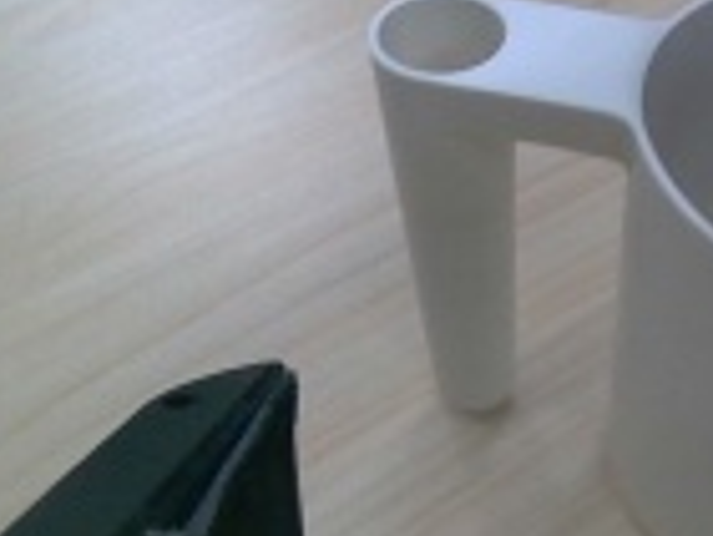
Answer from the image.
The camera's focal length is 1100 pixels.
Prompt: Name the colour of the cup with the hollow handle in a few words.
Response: White or light grey

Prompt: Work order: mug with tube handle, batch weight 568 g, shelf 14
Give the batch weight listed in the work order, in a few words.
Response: 568 g

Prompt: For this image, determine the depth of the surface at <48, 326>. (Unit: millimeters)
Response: 272

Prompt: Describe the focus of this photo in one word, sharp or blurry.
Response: Blurry

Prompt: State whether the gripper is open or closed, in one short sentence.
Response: Only one finger is in view, so it can't be told whether the gripper is open or closed.

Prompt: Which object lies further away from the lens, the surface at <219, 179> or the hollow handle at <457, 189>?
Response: surface at <219, 179>

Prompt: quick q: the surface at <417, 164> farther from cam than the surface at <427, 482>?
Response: no

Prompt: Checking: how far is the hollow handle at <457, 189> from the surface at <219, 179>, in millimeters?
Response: 125

